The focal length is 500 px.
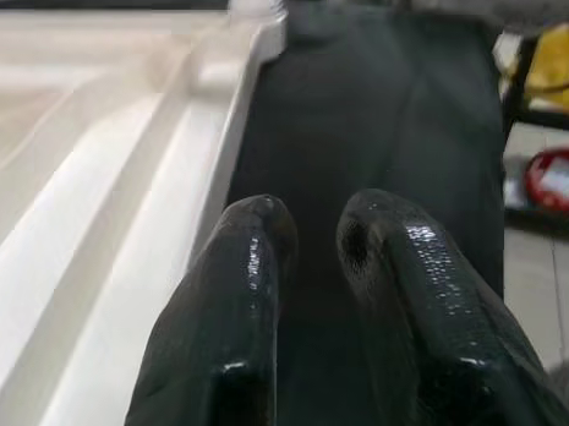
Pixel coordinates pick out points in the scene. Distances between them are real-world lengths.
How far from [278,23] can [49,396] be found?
0.37 m

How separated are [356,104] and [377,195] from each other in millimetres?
306

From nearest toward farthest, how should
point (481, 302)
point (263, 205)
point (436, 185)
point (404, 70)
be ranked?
point (481, 302) < point (263, 205) < point (436, 185) < point (404, 70)

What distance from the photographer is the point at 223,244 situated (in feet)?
0.25

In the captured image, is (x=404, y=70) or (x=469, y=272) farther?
(x=404, y=70)

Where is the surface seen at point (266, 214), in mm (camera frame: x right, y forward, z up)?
(-3, 91, 0)

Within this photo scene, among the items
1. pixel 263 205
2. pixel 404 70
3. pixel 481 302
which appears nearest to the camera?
pixel 481 302

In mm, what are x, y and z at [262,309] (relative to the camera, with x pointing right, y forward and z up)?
(-3, 66, -13)

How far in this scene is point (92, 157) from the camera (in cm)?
31.3

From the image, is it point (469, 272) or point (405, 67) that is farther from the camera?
point (405, 67)

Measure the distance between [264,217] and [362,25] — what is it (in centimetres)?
46.7

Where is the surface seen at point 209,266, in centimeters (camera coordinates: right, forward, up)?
(-1.1, 7.2, -0.8)

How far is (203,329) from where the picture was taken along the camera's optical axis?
62 millimetres

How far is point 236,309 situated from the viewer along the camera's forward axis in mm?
64

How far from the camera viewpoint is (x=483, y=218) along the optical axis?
0.30 m

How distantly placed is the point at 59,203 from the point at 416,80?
0.29 metres

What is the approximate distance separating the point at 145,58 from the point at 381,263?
37.7cm

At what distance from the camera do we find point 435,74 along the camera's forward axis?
1.372ft

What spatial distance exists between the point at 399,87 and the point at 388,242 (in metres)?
0.35

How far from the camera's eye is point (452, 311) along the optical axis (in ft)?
0.20

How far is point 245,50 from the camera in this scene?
40.6 cm

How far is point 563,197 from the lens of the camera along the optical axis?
114.7cm
